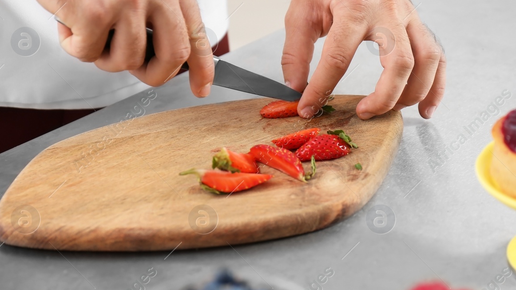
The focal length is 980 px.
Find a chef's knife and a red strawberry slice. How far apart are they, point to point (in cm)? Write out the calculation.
Chef's knife: pixel (230, 75), depth ≈ 82.3 cm
Red strawberry slice: pixel (226, 180), depth ≈ 70.4 cm
Offset across the image ≈ 8.2 cm
Depth offset = 82.3 - 70.4 = 11.9 cm
Straight-line distance = sqrt(offset across the image^2 + depth offset^2) = sqrt(8.2^2 + 11.9^2) = 14.5 cm
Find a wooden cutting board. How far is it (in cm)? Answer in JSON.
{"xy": [171, 204], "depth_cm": 69.9}
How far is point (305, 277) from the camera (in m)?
0.648
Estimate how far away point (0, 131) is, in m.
0.920
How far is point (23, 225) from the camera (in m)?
0.683
